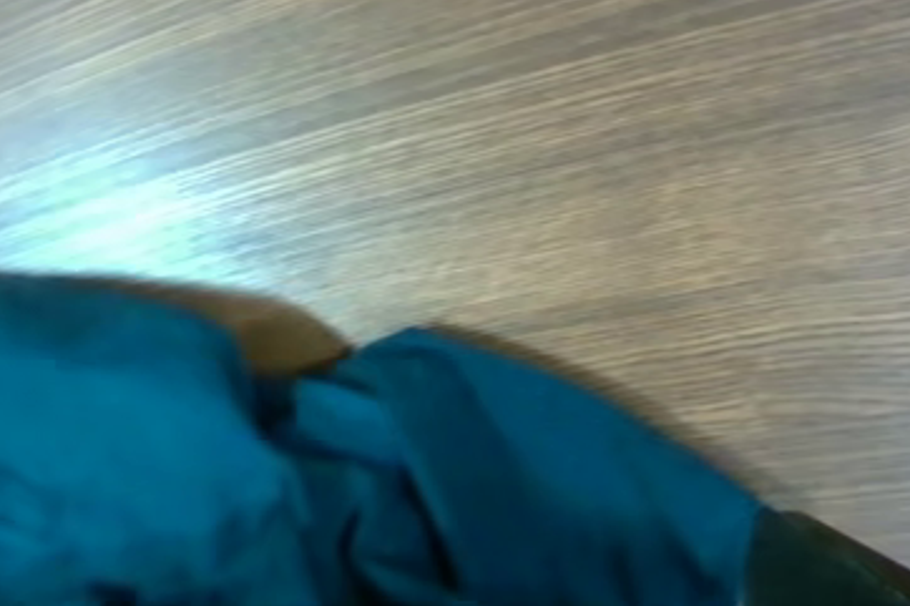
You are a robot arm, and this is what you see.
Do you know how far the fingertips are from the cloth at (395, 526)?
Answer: 20.8 cm.
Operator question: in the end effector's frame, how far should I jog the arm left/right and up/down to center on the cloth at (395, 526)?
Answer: Right: 0.8 cm, down: 14.2 cm.
